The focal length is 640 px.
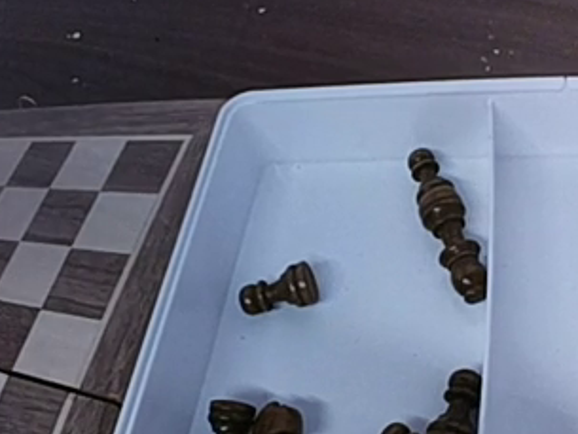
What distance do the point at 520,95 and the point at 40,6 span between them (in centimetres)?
39.0

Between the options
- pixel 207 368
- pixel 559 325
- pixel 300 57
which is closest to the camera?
pixel 559 325

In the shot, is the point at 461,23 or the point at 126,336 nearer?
the point at 126,336

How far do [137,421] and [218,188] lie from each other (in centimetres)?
9.5

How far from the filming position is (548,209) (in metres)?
0.228

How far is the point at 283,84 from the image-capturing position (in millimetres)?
320

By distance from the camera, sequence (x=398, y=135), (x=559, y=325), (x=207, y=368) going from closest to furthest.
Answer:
(x=559, y=325)
(x=207, y=368)
(x=398, y=135)

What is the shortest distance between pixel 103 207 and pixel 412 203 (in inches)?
5.01

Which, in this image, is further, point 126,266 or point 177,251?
point 126,266

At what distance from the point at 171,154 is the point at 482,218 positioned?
0.431 ft

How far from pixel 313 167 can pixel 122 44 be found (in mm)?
187

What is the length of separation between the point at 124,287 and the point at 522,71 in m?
0.200

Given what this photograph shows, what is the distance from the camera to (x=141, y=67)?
365 millimetres

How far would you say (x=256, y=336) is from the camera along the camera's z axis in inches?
9.05

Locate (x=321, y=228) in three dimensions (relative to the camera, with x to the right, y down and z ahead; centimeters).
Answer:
(1.3, 0.4, 25.1)

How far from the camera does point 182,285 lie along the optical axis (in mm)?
216

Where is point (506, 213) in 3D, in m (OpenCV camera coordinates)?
(0.081, -0.001, 0.231)

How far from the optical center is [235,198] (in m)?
0.254

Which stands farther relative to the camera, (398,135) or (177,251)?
(398,135)

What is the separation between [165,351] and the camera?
20.3cm

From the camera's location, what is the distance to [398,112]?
0.801ft

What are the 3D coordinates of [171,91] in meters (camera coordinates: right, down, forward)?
(-0.064, -0.068, 0.342)

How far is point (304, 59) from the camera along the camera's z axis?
1.073 feet
